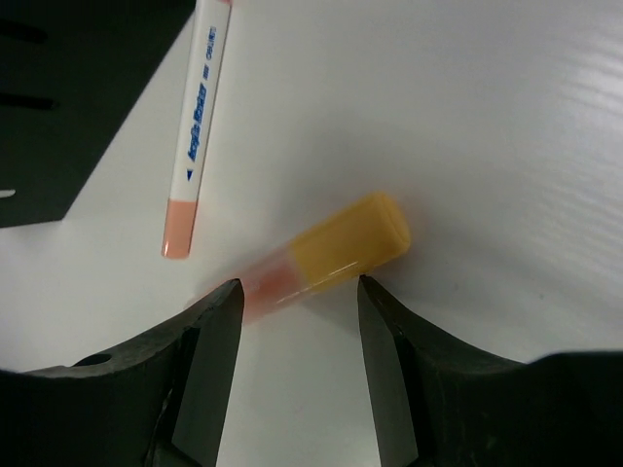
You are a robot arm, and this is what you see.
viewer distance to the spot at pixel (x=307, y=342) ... 170 mm
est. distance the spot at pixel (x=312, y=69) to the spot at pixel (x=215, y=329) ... 104 mm
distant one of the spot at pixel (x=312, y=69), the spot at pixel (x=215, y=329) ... The spot at pixel (x=312, y=69)
